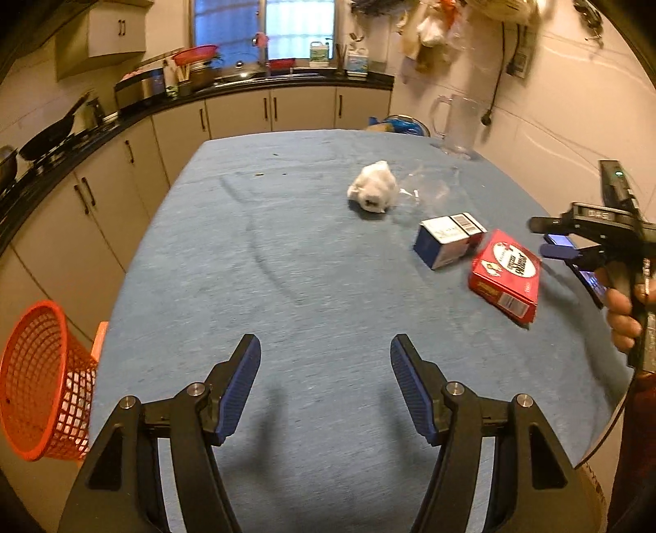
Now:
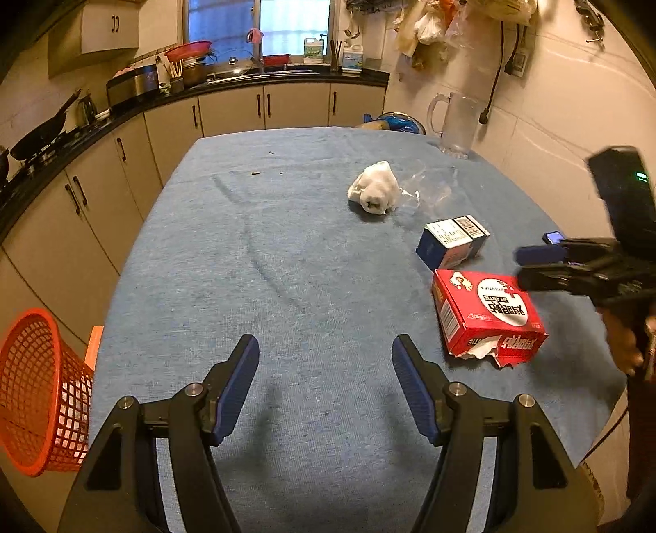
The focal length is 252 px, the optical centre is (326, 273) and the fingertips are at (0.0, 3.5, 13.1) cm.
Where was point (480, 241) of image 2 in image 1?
[477, 238]
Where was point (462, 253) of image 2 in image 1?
[459, 249]
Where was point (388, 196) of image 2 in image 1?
[387, 195]
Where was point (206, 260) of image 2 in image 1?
[210, 255]
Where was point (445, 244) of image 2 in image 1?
[440, 239]
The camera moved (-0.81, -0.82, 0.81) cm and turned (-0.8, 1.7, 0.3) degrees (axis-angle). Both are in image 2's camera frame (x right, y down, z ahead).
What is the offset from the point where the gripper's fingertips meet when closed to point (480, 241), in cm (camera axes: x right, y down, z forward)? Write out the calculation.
In image 1: (477, 238)
Lens distortion: too large to triangulate
Depth: about 23.2 cm
Right of the camera: about 16.5 cm
Down from the camera: about -3.4 cm
From the fingertips = (right, down, depth) - fingertips = (16.5, -3.4, 23.2) - (0.0, 3.5, 13.1) = (16.5, -6.9, 10.1) cm
Would the fingertips close on that exact spot? no
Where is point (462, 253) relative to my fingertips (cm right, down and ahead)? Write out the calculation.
In image 1: (459, 249)
Lens distortion: too large to triangulate
Depth: about 22.5 cm
Right of the camera: about 13.6 cm
Down from the camera: about -2.0 cm
From the fingertips = (right, down, depth) - fingertips = (13.6, -2.0, 22.5) - (0.0, 3.5, 13.1) = (13.6, -5.5, 9.4) cm
Would the fingertips close on that exact spot? no
